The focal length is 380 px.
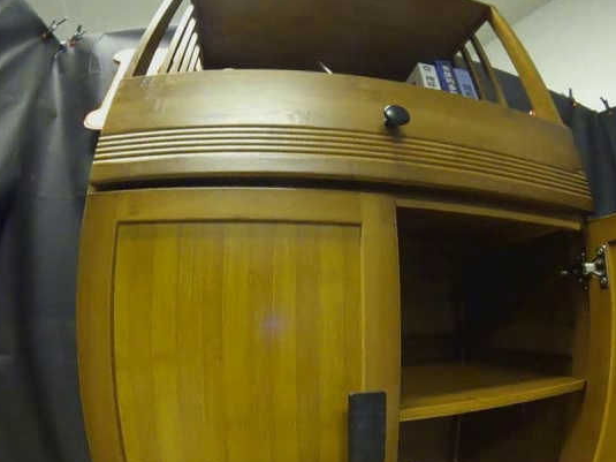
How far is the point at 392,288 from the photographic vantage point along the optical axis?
30.9 cm

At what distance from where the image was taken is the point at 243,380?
10.69 inches

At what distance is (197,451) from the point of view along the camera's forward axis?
24.6 centimetres

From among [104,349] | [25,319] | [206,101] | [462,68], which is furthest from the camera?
[462,68]

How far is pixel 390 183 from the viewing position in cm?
34.1

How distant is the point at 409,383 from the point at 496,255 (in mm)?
314

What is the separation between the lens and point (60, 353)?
58.2 cm

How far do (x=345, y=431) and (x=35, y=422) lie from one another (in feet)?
2.180

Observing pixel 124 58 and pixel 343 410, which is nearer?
pixel 343 410

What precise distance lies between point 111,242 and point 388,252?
9.54 inches

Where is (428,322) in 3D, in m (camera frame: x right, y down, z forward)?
(0.239, 0.196, 0.674)

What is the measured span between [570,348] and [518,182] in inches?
10.12

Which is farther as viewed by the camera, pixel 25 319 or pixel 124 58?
pixel 124 58

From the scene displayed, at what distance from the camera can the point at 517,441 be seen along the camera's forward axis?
43.3 cm

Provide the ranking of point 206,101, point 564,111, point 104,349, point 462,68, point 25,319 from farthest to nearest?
point 564,111 → point 462,68 → point 25,319 → point 206,101 → point 104,349

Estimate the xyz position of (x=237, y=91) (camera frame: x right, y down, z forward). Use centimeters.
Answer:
(-7.0, -16.7, 35.3)

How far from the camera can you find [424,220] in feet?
1.322

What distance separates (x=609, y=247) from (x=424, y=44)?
0.628 meters

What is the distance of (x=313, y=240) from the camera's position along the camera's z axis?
314 mm

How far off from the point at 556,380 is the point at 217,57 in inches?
37.64

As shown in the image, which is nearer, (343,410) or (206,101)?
(343,410)

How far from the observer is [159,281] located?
28.6 cm

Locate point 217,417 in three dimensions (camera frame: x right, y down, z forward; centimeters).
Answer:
(-7.7, 17.0, 25.8)
